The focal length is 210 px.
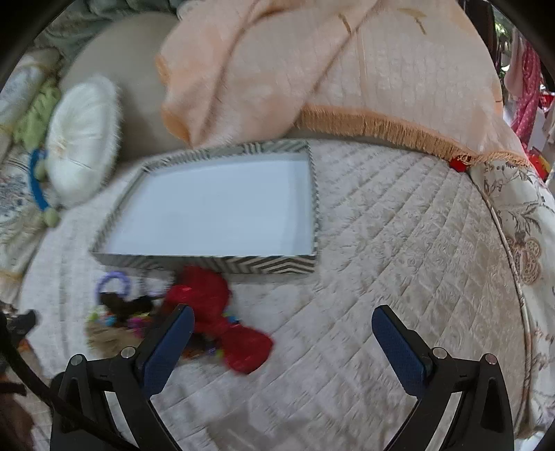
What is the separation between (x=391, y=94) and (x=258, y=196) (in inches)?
12.46

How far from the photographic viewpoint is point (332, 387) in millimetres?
155

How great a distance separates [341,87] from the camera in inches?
11.38

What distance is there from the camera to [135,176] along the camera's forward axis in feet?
1.149

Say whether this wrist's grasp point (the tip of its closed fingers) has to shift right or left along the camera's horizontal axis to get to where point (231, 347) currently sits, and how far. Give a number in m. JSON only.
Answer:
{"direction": "left", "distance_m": 0.038}

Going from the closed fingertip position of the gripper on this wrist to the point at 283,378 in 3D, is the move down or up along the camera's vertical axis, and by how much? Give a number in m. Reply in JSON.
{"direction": "down", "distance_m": 0.081}

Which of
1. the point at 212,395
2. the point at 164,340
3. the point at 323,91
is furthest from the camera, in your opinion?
the point at 323,91

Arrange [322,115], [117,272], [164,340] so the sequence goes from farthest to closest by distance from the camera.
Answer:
[322,115] → [117,272] → [164,340]

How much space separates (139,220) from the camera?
30.5 cm

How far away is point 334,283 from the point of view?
0.712 feet

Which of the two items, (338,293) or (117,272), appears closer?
(338,293)

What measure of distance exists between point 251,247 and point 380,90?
0.358m

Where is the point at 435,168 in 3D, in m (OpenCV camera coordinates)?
(0.321, -0.160, 0.332)

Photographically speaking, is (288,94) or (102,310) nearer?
(102,310)

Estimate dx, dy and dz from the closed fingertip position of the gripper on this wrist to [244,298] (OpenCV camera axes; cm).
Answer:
(-3.7, 1.9, 8.8)

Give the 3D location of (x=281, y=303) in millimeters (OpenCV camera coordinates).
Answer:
(2, 58, 211)

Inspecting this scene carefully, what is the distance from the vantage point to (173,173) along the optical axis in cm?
37.4

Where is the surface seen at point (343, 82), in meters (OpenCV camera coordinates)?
(0.112, -0.286, 0.282)

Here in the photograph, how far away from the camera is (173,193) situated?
334 millimetres

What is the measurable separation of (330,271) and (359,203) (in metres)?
0.116

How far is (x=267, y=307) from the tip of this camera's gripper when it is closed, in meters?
0.085

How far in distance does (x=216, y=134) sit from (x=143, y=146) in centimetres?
27.7

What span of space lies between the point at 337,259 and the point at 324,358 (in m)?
0.110

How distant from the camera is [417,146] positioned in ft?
1.168

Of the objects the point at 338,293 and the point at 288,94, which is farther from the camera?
the point at 288,94

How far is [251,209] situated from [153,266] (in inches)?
6.04

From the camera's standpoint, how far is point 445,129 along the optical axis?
0.990 ft
